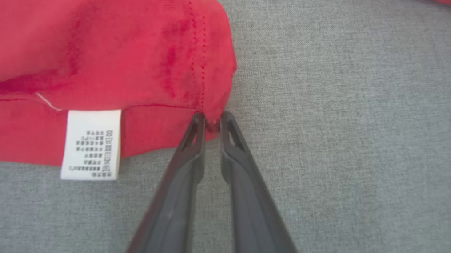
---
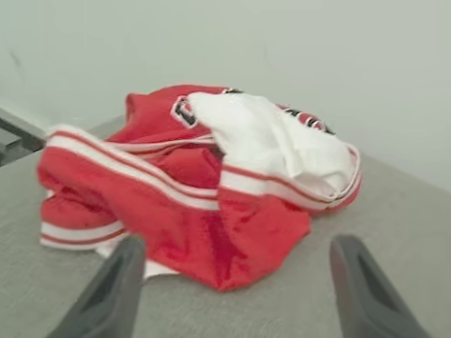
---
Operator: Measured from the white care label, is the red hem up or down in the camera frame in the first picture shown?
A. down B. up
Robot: B. up
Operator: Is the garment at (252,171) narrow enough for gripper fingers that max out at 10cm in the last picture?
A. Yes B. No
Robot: B. No
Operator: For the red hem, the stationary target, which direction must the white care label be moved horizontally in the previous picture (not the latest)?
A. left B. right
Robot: B. right
